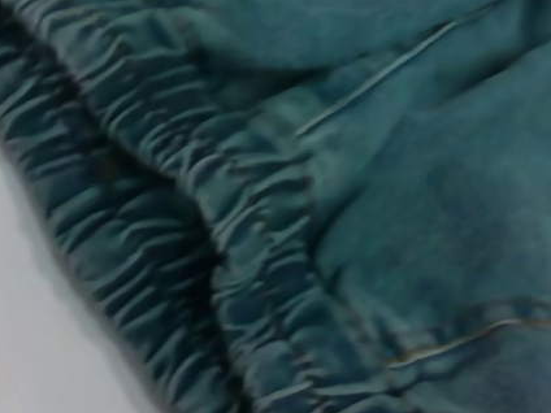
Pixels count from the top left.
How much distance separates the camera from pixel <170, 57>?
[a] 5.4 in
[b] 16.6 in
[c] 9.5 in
[c]
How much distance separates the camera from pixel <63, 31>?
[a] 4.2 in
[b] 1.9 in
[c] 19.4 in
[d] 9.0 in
[d]
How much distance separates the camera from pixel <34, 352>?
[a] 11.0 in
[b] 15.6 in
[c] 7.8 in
[c]
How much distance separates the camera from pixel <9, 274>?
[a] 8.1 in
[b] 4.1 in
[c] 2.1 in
[a]
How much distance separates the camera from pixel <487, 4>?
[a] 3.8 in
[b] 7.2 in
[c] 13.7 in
[c]
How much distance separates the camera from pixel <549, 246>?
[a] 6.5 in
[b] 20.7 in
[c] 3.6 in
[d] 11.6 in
[d]
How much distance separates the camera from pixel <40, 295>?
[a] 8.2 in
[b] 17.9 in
[a]
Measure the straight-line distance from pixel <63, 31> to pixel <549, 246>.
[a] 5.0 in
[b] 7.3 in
[b]
